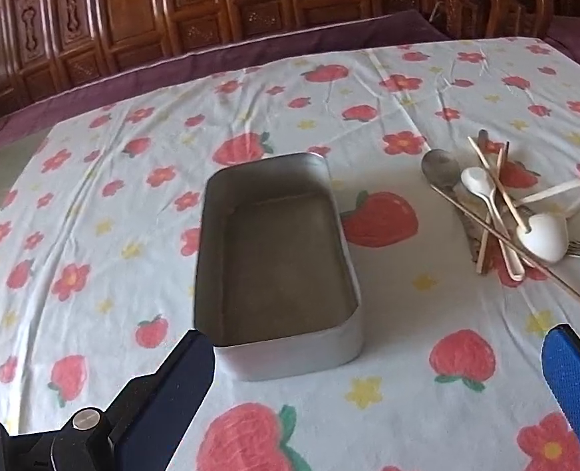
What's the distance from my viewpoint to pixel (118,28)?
124.4 centimetres
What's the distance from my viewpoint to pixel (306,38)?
115.1 centimetres
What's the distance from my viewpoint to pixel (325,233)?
39.3 centimetres
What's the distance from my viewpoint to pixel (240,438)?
26.8 centimetres
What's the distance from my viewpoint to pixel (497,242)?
34.4 centimetres
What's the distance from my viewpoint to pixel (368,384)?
27.8 centimetres
